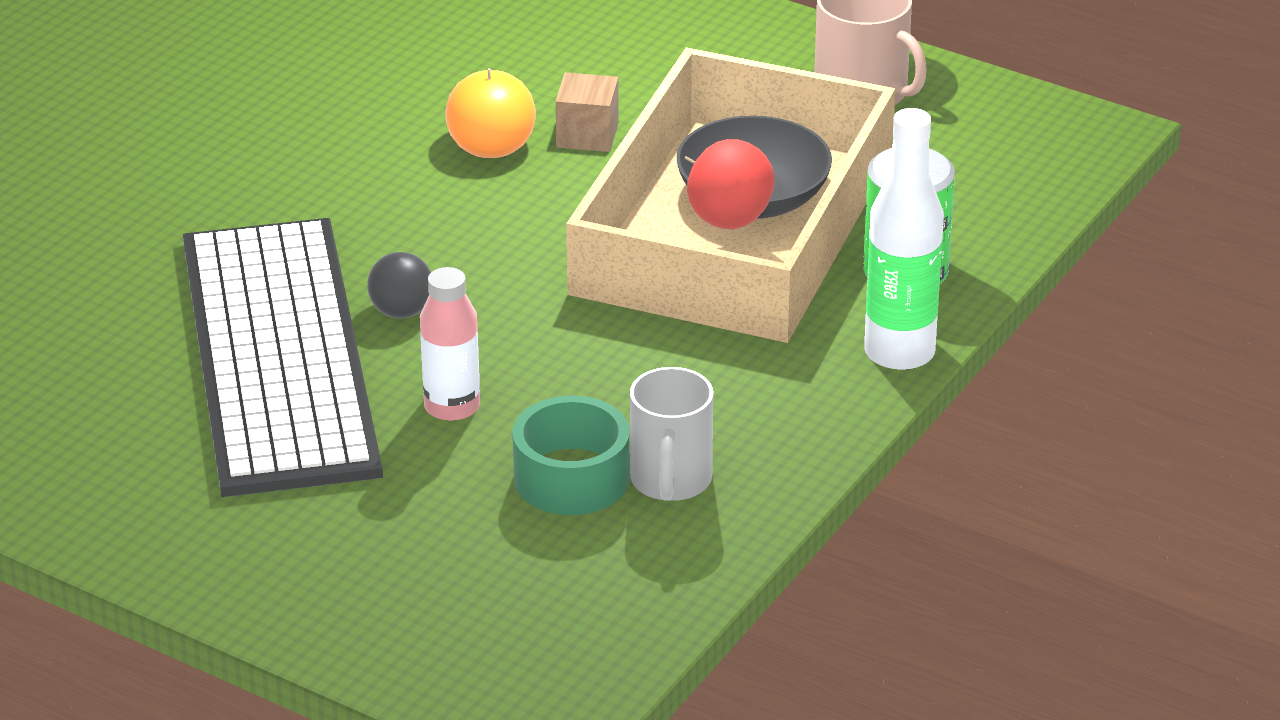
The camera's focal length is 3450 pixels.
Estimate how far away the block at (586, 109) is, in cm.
322.0
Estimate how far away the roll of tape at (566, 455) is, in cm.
273.6
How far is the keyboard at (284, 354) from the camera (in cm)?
287.5
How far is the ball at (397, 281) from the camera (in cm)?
291.9
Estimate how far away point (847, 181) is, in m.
3.003
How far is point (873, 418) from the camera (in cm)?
283.9
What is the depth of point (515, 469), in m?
2.755
